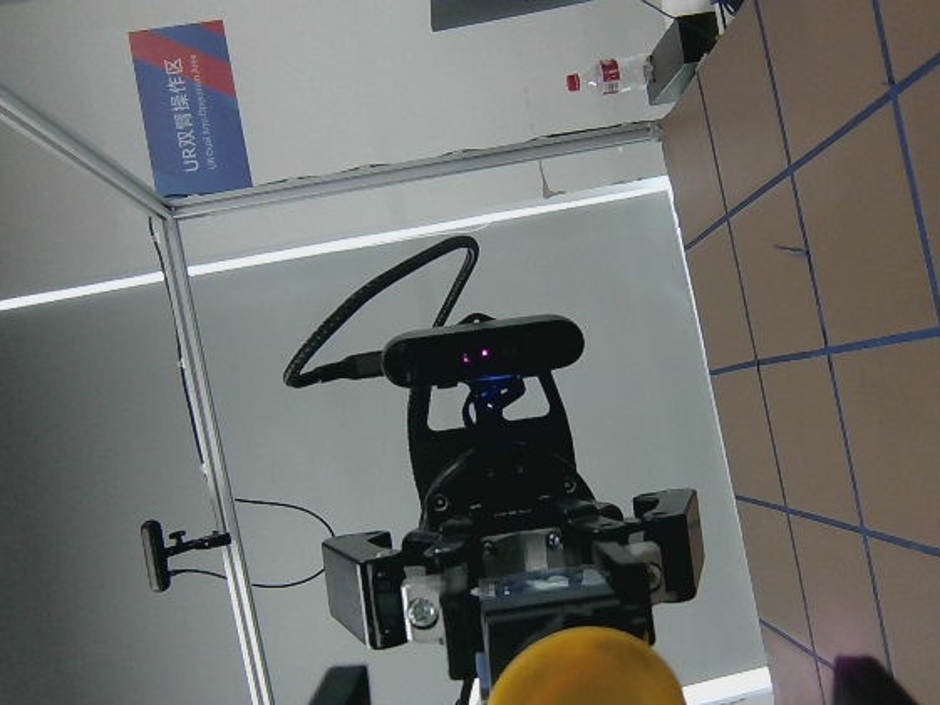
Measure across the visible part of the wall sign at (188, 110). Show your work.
True size ~ 29.7 cm
Edge pixels: (143, 118), (236, 102)
Apparent size = sqrt((236 - 143)**2 + (118 - 102)**2) = 94 px
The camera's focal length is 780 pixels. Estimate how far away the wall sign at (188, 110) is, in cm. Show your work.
Depth = focal length * true size / apparent size = 780 * 29.7 / 94 = 246.4 cm
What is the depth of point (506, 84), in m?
2.57
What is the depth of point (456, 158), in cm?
143.7
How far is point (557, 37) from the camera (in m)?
2.57
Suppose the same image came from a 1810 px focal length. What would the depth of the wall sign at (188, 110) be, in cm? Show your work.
Depth = focal length * true size / apparent size = 1810 * 29.7 / 94 = 571.9 cm
